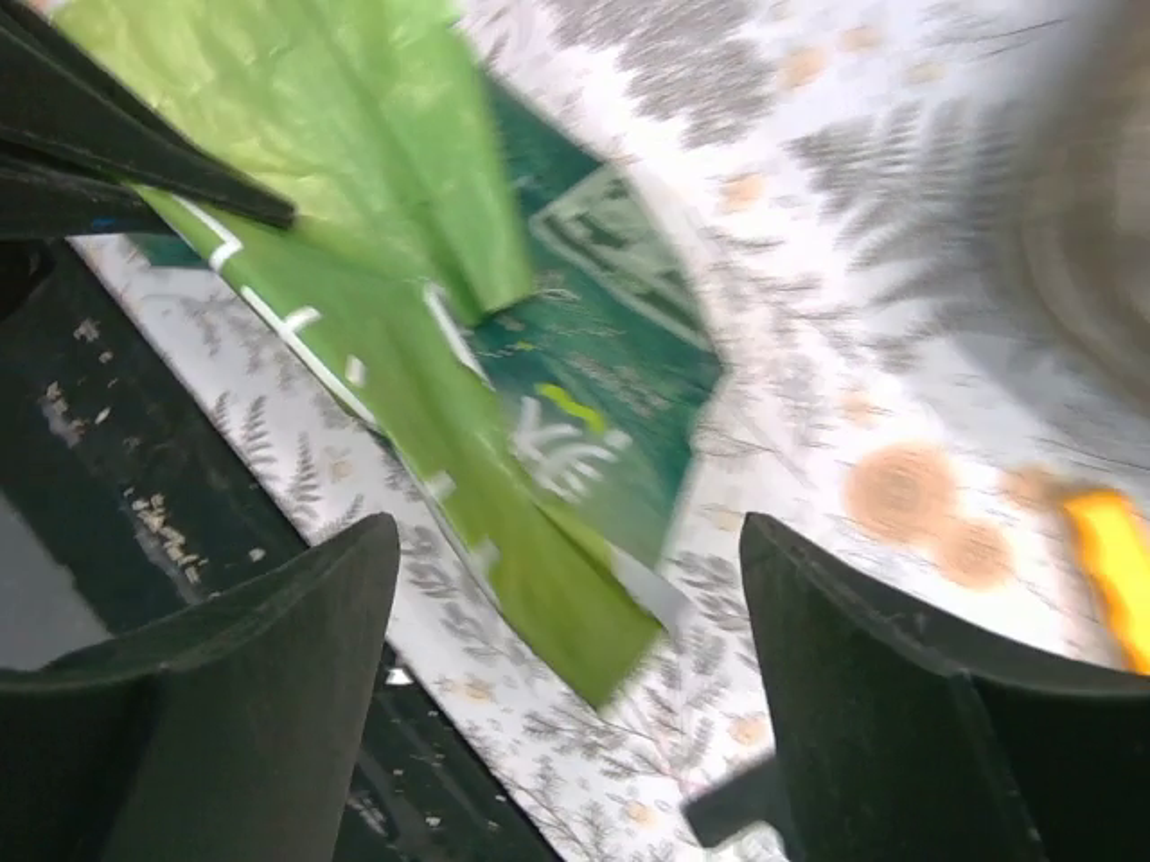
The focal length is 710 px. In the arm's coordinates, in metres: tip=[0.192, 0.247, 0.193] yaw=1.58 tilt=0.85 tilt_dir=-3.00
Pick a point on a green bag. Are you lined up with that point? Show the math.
Green bag: pixel (234, 72)
Going straight down, the gripper lands at: (580, 518)
Error right in the picture ≈ -0.097 m
Error up in the picture ≈ 0.117 m
Picture right, in the arm's axes = (cos(yaw), sin(yaw)) = (cos(1.58), sin(1.58)) = (-0.009, 1.000)
Picture up, in the arm's axes = (-sin(yaw), cos(yaw)) = (-1.000, -0.009)
Move = error right * picture right + error up * picture up = -0.097 * (-0.009, 1.000) + 0.117 * (-1.000, -0.009) = (-0.116, -0.098) m
Goal = tip + move = (0.192, 0.247) + (-0.116, -0.098) = (0.076, 0.149) m
Distance to move = sqrt((-0.116)^2 + (-0.098)^2) = 0.152 m
Lined up (within 0.02 m)? 0.152 >= 0.02, so no
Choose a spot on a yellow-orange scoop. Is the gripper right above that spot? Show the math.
Yellow-orange scoop: pixel (1111, 552)
Going straight down, the gripper lands at: (580, 518)
Error right in the picture ≈ 0.192 m
Error up in the picture ≈ -0.031 m
Picture right, in the arm's axes = (cos(yaw), sin(yaw)) = (cos(1.58), sin(1.58)) = (-0.009, 1.000)
Picture up, in the arm's axes = (-sin(yaw), cos(yaw)) = (-1.000, -0.009)
Move = error right * picture right + error up * picture up = 0.192 * (-0.009, 1.000) + (-0.031) * (-1.000, -0.009) = (0.029, 0.192) m
Goal = tip + move = (0.192, 0.247) + (0.029, 0.192) = (0.221, 0.439) m
Distance to move = sqrt(0.029^2 + 0.192^2) = 0.194 m
Lined up (within 0.02 m)? 0.194 >= 0.02, so no
